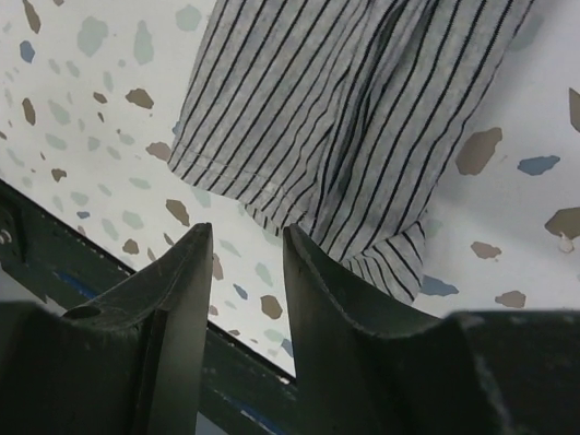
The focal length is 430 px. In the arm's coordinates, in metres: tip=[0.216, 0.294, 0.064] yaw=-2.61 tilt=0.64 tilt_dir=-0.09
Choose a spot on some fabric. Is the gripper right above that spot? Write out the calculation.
Fabric: pixel (362, 30)
Going straight down, the gripper lands at: (295, 183)
Error right in the image ≈ 0.020 m
Error up in the image ≈ 0.063 m
Image right, in the arm's axes = (cos(yaw), sin(yaw)) = (cos(-2.61), sin(-2.61)) = (-0.862, -0.507)
Image up, in the arm's axes = (-sin(yaw), cos(yaw)) = (0.507, -0.862)
Move = error right × image right + error up × image up = 0.020 × (-0.862, -0.507) + 0.063 × (0.507, -0.862) = (0.015, -0.064) m
New position = tip + move = (0.216, 0.294) + (0.015, -0.064) = (0.231, 0.230) m
Length of the move = √(0.015² + (-0.064)²) = 0.066 m
Lined up (within 0.02 m)? 0.066 ≥ 0.02, so no
